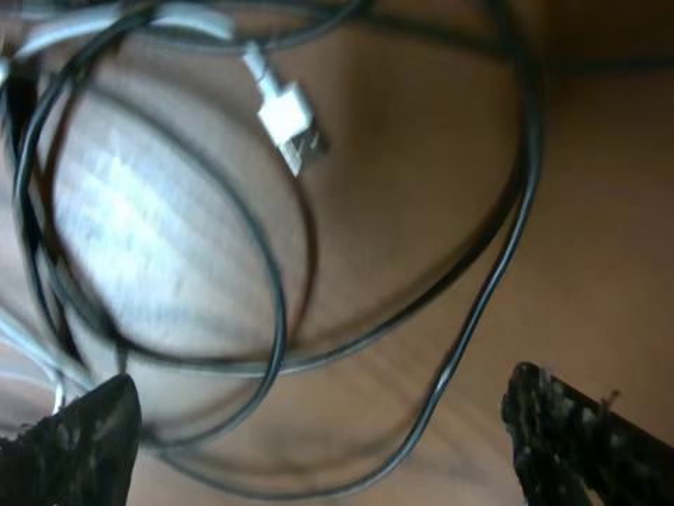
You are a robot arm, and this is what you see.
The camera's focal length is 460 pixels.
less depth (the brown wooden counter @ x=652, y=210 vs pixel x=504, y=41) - Pixel x=504, y=41
